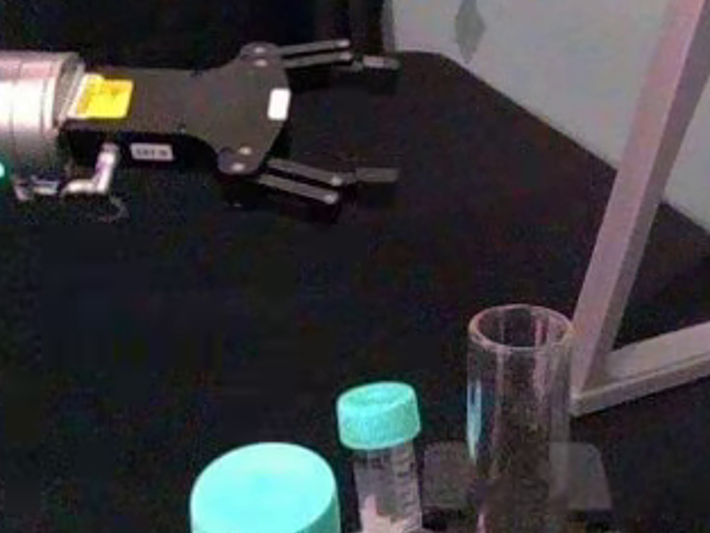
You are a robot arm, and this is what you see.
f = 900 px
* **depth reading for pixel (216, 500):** 21.8 cm
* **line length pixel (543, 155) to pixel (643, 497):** 35.8 cm
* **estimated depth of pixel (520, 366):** 13.7 cm
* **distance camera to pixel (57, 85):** 41.0 cm
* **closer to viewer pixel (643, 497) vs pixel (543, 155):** Pixel (643, 497)
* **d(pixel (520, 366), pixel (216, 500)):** 10.6 cm
